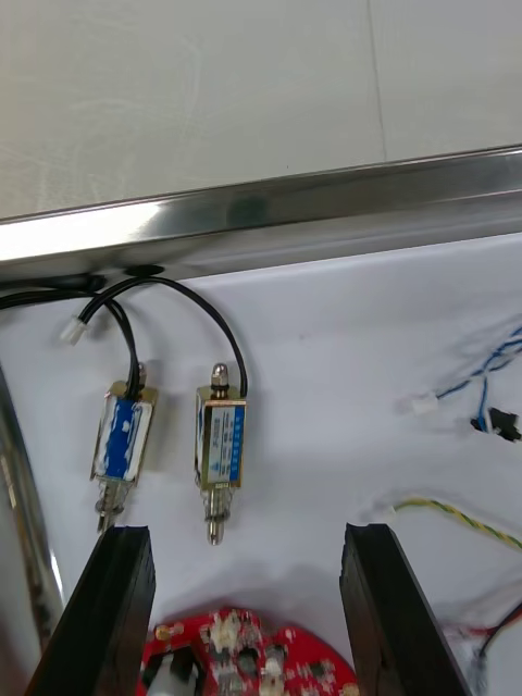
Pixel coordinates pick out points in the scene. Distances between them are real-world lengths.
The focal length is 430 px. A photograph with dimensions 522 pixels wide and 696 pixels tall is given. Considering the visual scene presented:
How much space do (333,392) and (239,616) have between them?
8.4 cm

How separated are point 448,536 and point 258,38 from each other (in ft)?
0.601

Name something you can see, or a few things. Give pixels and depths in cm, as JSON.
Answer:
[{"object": "mid-bench tray", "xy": [272, 212], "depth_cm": 11.0}]

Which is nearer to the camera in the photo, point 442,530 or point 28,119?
point 28,119

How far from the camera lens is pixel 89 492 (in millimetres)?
151

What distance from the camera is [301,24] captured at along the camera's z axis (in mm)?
132

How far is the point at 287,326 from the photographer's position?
0.472 feet

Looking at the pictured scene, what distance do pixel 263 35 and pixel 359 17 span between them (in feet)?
0.100

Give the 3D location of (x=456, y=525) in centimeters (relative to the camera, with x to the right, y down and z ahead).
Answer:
(7.5, 6.9, 15.6)

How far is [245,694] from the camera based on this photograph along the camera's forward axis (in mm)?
154

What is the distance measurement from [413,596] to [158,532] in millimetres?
102

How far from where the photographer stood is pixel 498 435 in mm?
151

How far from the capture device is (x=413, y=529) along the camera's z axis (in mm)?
156

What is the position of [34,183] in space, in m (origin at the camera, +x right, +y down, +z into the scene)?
(-0.070, -0.050, 0.138)

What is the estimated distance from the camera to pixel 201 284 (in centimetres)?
14.1

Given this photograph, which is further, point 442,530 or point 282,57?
point 442,530

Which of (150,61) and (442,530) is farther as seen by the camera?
(442,530)

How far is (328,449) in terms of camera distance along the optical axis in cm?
15.0
